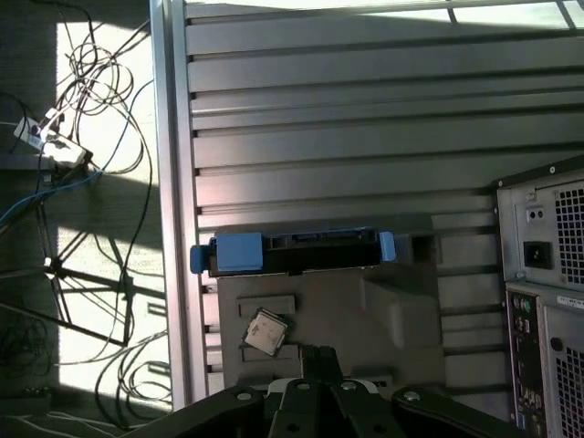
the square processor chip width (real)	36 mm.
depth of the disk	210 mm.
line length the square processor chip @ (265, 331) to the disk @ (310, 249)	162 mm.
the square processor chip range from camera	342 mm.
